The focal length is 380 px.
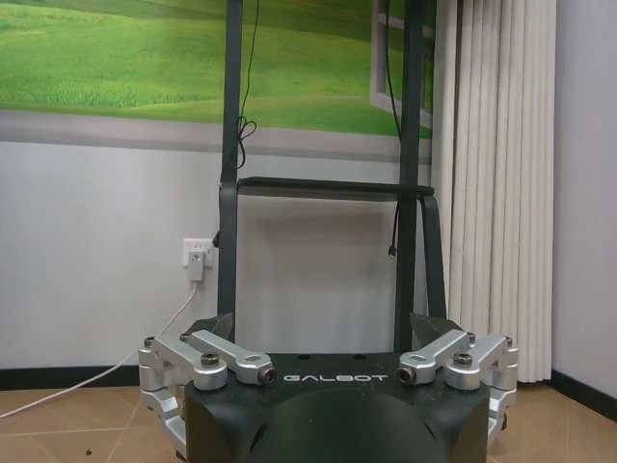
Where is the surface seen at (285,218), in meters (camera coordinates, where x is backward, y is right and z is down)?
(-1.144, -0.054, -0.048)

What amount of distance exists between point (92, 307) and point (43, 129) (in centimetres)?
50.6

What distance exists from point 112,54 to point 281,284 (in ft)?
2.664

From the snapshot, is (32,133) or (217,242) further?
(32,133)

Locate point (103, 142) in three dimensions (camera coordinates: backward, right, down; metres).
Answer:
(-1.049, -0.560, -0.258)

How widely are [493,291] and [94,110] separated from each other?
1255mm

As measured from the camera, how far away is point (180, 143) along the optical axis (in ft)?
3.558

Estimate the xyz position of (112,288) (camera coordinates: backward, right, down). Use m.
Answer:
(-1.066, -0.544, 0.155)

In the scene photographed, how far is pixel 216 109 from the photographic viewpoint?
1.098 metres

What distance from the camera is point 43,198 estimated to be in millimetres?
1027

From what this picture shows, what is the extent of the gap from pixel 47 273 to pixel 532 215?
1.405 m

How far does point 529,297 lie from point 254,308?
0.826 m

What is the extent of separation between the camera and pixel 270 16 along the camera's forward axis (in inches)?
43.79

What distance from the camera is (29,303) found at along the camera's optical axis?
1.028 metres

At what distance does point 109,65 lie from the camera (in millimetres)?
1044

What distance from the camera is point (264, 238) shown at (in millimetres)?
1135

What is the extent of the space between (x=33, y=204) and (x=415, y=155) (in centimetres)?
107.3

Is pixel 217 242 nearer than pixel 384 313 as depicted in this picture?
Yes

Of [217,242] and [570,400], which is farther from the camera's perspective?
[570,400]

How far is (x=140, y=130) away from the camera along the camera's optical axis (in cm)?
106.4

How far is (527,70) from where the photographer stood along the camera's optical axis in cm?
110.0
